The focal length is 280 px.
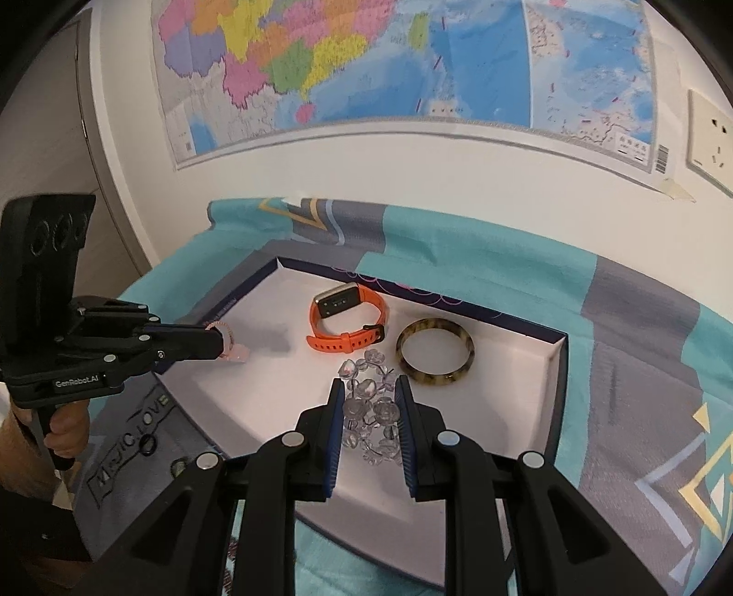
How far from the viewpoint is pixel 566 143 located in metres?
0.176

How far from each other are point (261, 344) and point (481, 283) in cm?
22.8

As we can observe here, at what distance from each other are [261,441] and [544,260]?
308 millimetres

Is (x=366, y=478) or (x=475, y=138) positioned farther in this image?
(x=475, y=138)

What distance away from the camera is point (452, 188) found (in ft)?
0.911

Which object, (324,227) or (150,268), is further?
(150,268)

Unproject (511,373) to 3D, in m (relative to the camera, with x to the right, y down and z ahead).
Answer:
(0.109, 0.043, 0.191)

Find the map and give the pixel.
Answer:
(367, 60)

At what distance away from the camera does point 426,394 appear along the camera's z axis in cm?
19.1

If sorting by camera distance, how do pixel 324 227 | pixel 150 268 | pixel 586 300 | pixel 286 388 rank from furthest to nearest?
pixel 150 268
pixel 324 227
pixel 586 300
pixel 286 388

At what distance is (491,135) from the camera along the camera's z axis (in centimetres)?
21.5

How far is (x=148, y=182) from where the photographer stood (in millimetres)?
691

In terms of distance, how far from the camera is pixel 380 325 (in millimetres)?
223

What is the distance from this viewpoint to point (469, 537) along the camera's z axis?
0.139 feet

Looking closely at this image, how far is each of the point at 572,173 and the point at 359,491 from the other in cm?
32.1

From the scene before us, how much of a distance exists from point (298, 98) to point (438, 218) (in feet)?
0.820

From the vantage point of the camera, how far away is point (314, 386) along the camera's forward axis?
8.15 inches

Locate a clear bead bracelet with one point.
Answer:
[371,404]

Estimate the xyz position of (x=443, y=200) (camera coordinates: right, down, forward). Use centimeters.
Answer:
(8.6, -13.3, 29.4)
